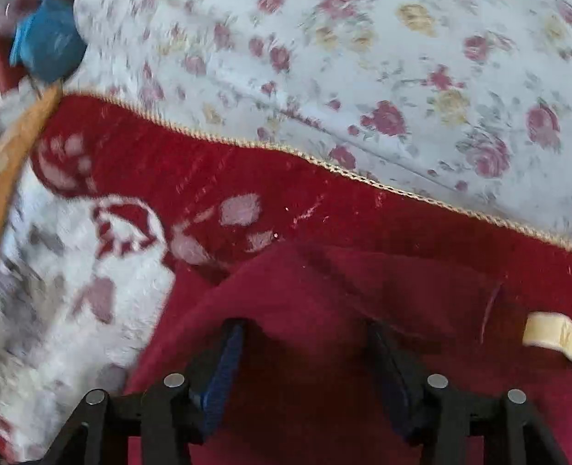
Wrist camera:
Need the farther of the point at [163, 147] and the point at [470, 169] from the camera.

The point at [163, 147]

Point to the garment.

[309, 418]

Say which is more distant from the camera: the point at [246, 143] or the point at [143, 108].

The point at [143, 108]

